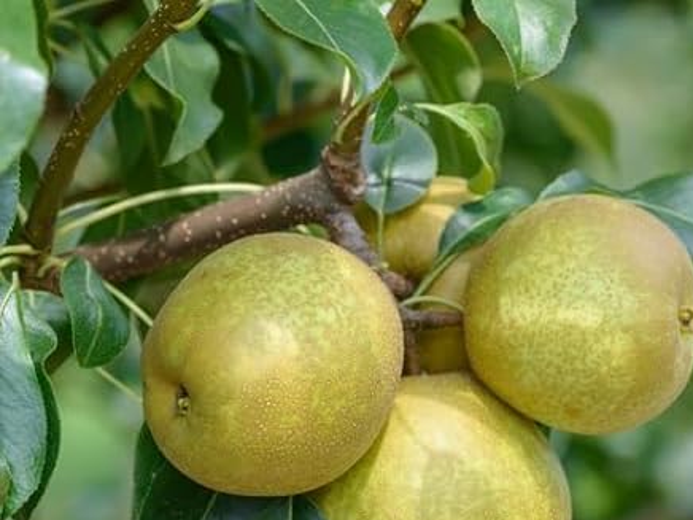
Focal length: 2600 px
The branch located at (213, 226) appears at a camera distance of 0.737 m.
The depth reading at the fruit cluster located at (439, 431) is 0.710 m.
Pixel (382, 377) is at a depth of 0.690 m.
